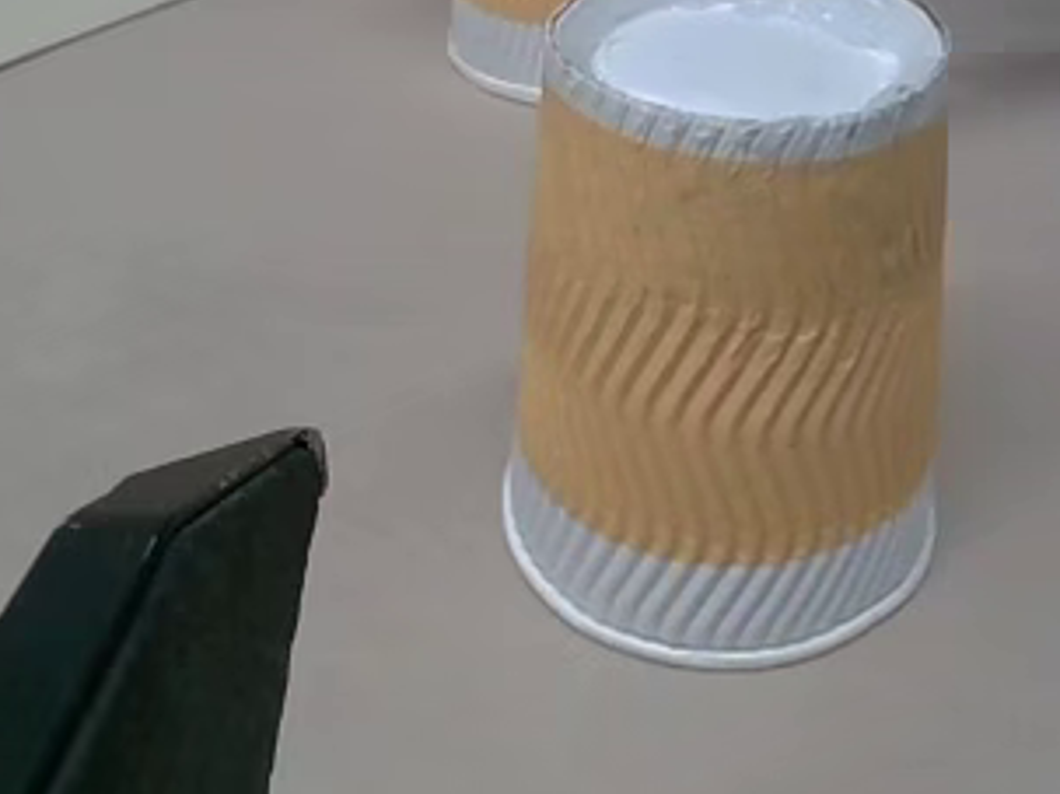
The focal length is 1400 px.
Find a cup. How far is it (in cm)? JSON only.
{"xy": [718, 477], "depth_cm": 19.4}
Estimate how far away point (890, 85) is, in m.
0.184
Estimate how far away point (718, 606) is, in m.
0.202
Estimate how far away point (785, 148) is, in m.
0.174
